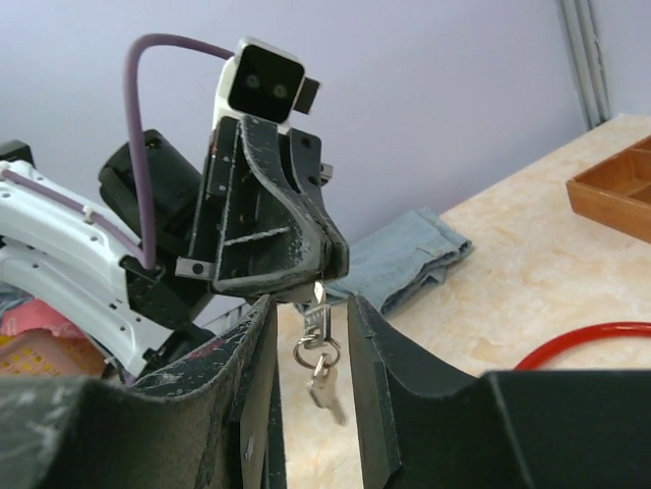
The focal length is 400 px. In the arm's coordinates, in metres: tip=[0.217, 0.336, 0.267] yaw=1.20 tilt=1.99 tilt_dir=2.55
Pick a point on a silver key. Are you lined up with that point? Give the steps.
Silver key: at (329, 374)
Going straight down, the gripper lands at: (320, 310)
Offset right in the picture ≈ -0.006 m, ignoring height (the point only appears right of the landing spot because of the viewpoint)
Offset up in the picture ≈ -0.011 m
Picture right, in the arm's axes = (cos(yaw), sin(yaw)) = (cos(1.20), sin(1.20)) = (0.362, 0.932)
Picture up, in the arm's axes = (-sin(yaw), cos(yaw)) = (-0.932, 0.362)
Move = offset right × picture right + offset up × picture up = -0.006 × (0.362, 0.932) + (-0.011) × (-0.932, 0.362) = (0.008, -0.010) m
New position = tip + move = (0.217, 0.336) + (0.008, -0.010) = (0.225, 0.326) m
Distance to move = √(0.008² + (-0.010)²) = 0.013 m
Lined up (within 0.02 m)? 0.013 < 0.02, so yes
